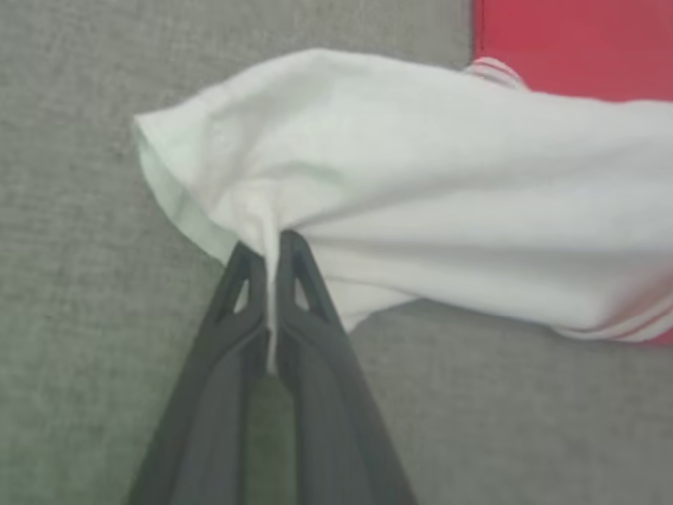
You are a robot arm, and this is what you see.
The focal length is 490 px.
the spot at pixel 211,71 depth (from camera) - 13.0 cm
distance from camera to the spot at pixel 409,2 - 17.6 cm
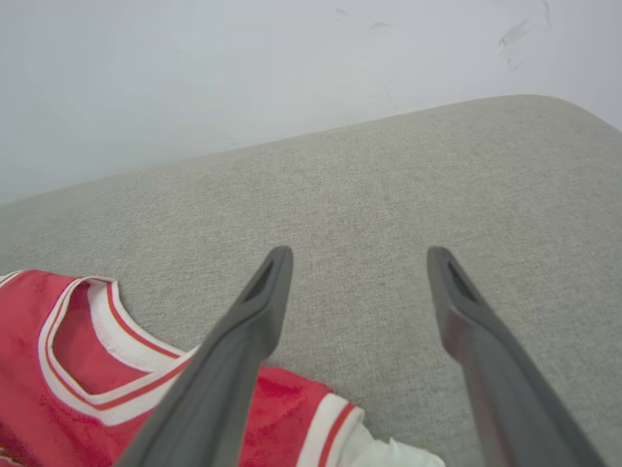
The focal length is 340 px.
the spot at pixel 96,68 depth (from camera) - 52.4 cm
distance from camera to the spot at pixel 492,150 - 30.1 cm
